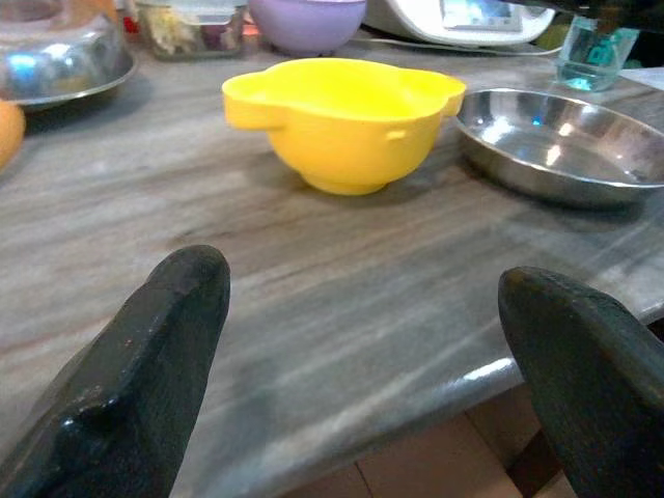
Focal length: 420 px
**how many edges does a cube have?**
12 edges

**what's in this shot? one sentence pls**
A yellow bowl with side handles sits next to a shallow metal dish on a streaky grey-brown countertop, with two dark gripper fingers in the foreground.

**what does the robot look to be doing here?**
Possibly reaching for a bowl

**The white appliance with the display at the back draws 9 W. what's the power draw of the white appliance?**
The white appliance draws 9 W.

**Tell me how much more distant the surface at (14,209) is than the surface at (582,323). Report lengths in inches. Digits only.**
5.6

